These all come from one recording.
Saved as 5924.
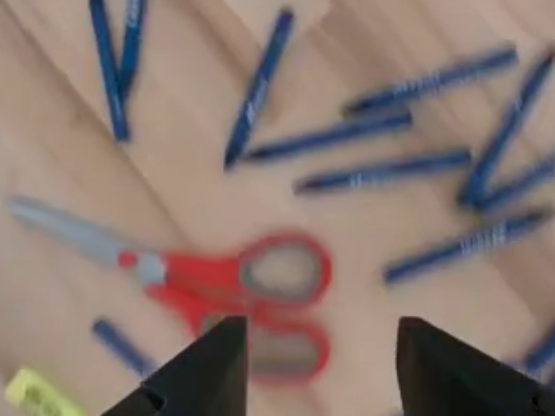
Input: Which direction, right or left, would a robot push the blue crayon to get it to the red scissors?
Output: left
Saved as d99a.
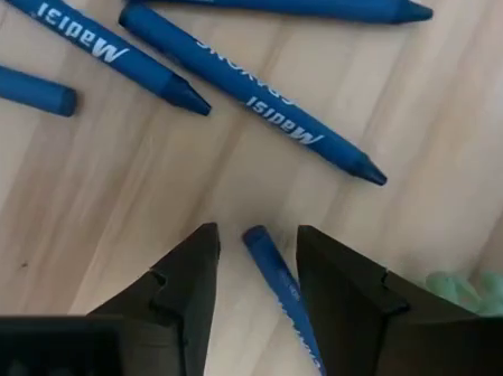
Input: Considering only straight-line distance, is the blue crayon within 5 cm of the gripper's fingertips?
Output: Yes.
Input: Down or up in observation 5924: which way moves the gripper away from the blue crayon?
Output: down
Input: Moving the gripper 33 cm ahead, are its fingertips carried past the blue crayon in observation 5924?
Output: Yes.
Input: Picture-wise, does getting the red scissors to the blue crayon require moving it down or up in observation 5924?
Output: up
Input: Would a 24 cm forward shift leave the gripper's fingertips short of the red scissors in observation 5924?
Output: No.
